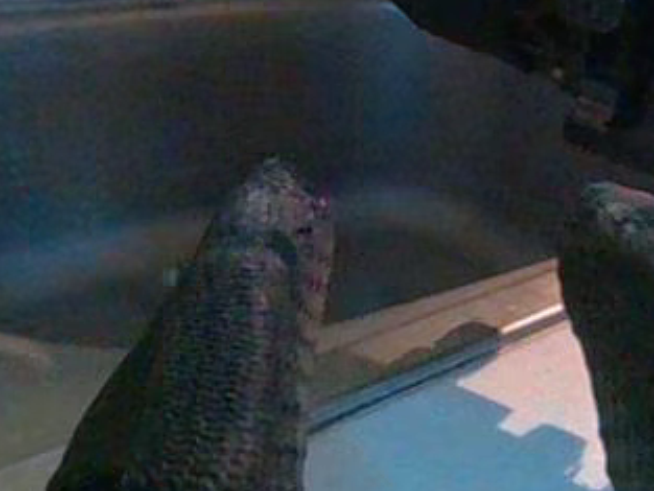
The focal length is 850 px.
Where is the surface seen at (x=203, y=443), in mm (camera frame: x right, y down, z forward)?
(-9, 14, 63)

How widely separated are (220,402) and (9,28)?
46.0 cm

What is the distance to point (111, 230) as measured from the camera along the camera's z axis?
53.7cm

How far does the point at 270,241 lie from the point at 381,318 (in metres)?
0.14

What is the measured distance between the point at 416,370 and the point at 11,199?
359 mm

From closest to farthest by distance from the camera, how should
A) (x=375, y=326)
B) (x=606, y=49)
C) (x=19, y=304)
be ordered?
(x=606, y=49) → (x=375, y=326) → (x=19, y=304)

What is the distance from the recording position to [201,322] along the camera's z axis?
0.07 metres

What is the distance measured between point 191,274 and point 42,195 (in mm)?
458

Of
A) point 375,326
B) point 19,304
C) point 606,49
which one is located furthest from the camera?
point 19,304

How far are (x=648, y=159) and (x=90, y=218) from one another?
0.41m

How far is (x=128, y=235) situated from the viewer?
21.36 inches

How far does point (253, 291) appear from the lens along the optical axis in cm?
7.4

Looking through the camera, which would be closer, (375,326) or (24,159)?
(375,326)

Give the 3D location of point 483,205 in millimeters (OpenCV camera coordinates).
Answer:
(116, -30, 619)

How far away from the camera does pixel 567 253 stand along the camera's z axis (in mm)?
94

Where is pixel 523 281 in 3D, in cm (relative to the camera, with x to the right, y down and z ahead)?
(5.6, 1.0, 24.1)

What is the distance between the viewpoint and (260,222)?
8.4cm

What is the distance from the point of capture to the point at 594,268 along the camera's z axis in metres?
0.09

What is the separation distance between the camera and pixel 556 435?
0.19 m

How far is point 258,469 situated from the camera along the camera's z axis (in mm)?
64

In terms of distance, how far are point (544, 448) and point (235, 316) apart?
5.40 inches

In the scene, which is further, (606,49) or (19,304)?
(19,304)
